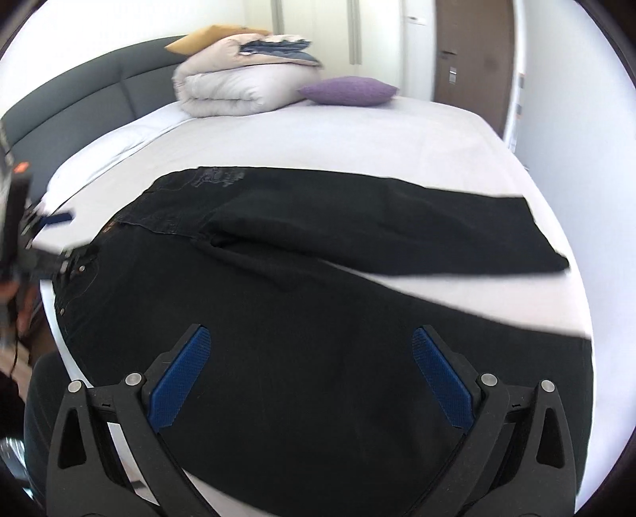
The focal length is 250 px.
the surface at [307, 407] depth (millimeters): 162
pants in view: yes
